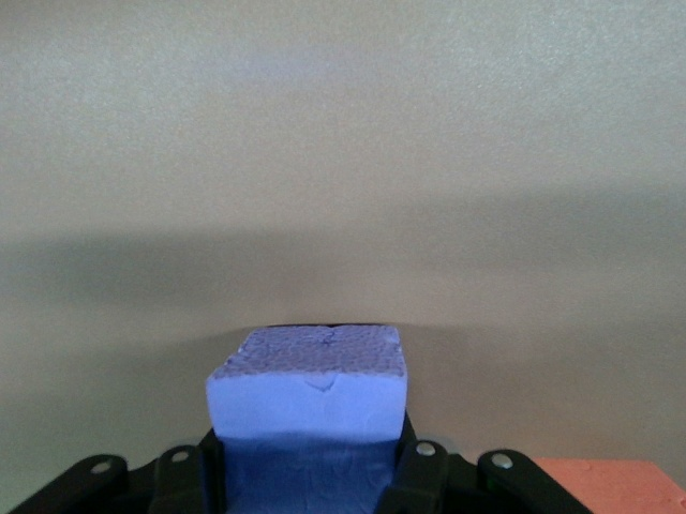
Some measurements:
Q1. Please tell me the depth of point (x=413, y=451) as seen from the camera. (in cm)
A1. 11.3

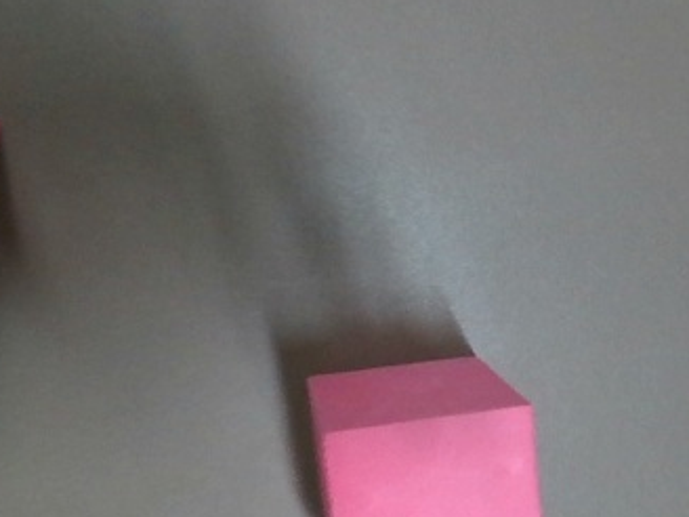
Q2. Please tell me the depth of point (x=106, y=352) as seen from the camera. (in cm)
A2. 26.5

